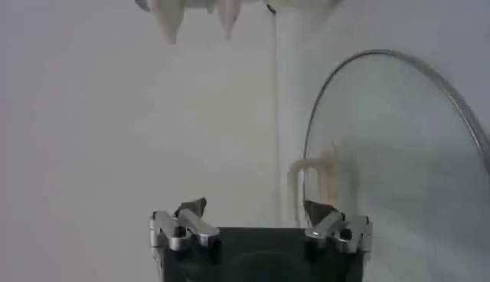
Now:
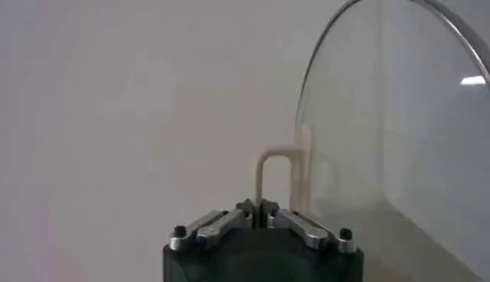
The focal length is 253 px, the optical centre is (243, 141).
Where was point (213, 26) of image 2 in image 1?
[122, 80]
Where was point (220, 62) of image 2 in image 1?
[125, 113]
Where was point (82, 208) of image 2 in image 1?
out of view
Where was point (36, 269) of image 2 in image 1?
out of view
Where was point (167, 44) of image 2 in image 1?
[73, 91]
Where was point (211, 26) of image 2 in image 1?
[121, 80]
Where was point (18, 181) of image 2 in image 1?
out of view
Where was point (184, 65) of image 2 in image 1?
[88, 112]
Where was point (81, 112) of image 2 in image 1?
out of view
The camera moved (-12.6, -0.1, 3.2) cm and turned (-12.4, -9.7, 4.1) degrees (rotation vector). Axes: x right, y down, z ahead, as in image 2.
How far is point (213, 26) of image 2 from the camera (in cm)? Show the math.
In image 1: (122, 80)
Lens distortion: small
Without the rotation = (122, 80) rotated by (12.4, 9.7, -4.1) degrees = (159, 32)
Disparity in x = 159 − 213 = -54 px
Pixels from centre = 159 − 243 = -84 px
Depth = (focal length × move right − pixels from centre × move ahead) ÷ disparity = (253 × (-12.6) − (-84) × 3.2) ÷ (-54) = (-3187.8 − (-268.8)) ÷ (-54) = -2919 ÷ (-54) = 54.1 cm
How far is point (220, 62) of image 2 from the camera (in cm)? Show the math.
In image 1: (125, 113)
Lens distortion: small
Without the rotation = (125, 113) rotated by (12.4, 9.7, -4.1) degrees = (166, 66)
Disparity in x = 166 − 220 = -54 px
Pixels from centre = 166 − 243 = -77 px
Depth = (focal length × move right − pixels from centre × move ahead) ÷ disparity = (253 × (-12.6) − (-77) × 3.2) ÷ (-54) = (-3187.8 − (-246.4)) ÷ (-54) = -2941.4 ÷ (-54) = 54.5 cm
